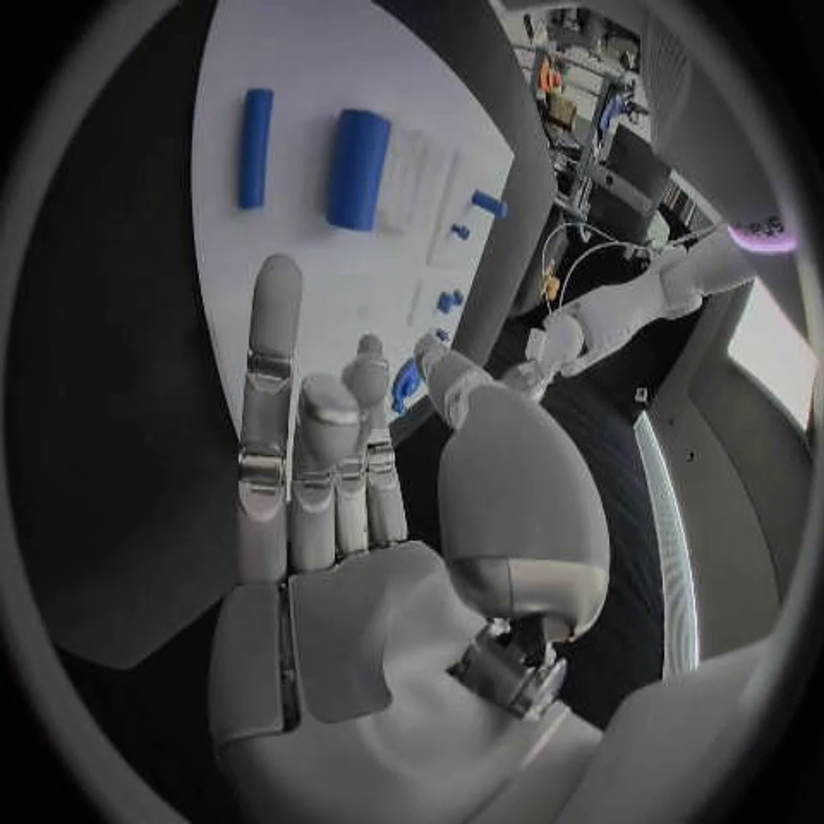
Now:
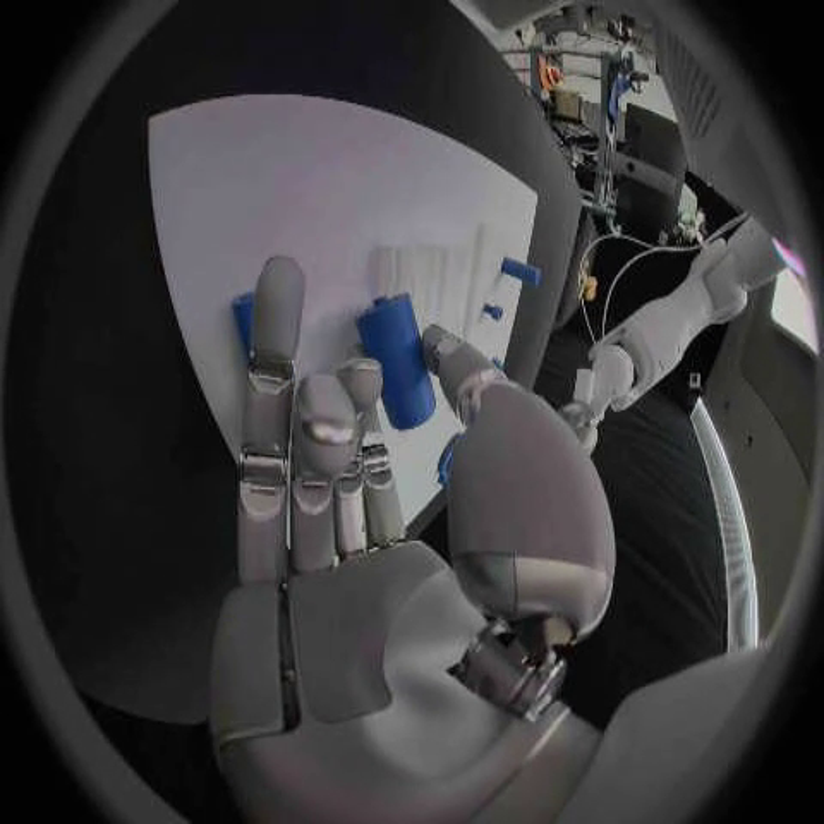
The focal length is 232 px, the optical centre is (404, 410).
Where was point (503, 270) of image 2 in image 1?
[474, 201]
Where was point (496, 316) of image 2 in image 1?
[464, 235]
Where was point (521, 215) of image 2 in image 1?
[496, 163]
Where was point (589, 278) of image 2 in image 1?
[553, 279]
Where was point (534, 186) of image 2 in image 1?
[512, 145]
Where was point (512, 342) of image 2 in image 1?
[473, 289]
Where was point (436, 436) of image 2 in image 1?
[394, 345]
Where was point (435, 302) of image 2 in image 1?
[409, 195]
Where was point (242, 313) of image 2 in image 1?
[253, 99]
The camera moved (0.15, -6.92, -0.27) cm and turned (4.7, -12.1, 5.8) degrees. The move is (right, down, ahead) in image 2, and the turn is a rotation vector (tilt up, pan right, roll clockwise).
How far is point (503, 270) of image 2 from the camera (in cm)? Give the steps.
In image 1: (474, 201)
Lens distortion: too large to triangulate
Depth by eye: about 23.2 cm
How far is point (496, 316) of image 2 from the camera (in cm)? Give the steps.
In image 1: (464, 235)
Lens distortion: too large to triangulate
Depth by eye: about 23.0 cm
